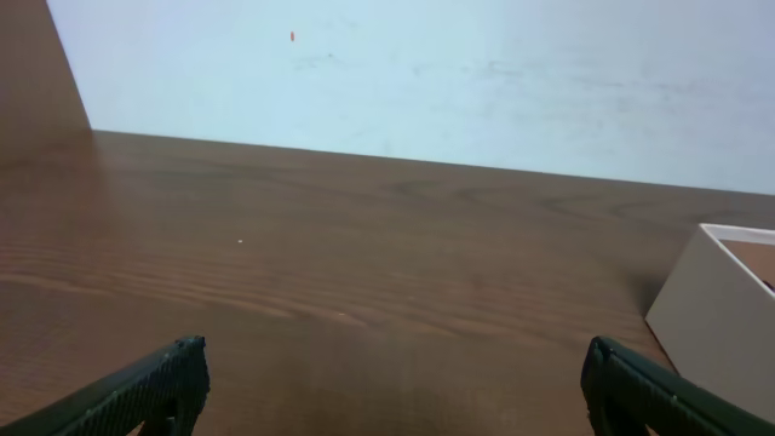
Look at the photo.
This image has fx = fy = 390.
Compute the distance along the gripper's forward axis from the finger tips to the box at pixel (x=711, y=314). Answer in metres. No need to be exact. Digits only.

0.14

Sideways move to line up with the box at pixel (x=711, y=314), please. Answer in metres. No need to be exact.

right: 0.22

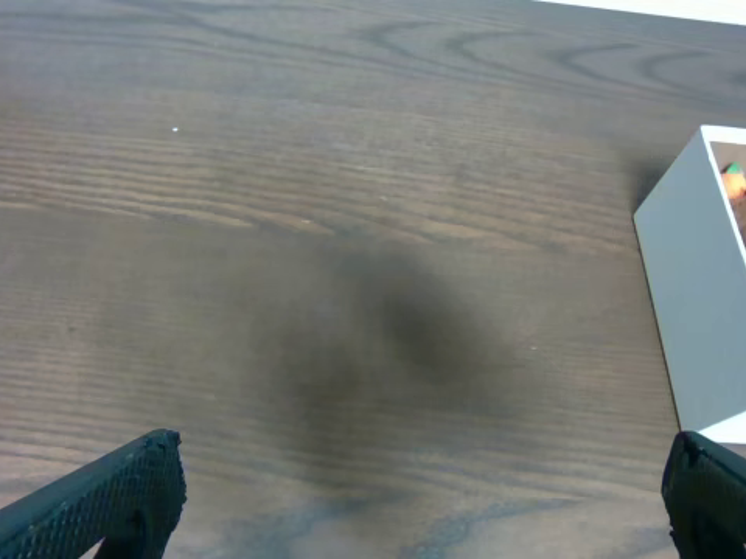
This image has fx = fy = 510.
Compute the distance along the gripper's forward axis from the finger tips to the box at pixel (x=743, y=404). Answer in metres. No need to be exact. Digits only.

0.15

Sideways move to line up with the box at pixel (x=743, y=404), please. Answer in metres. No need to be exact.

right: 0.18

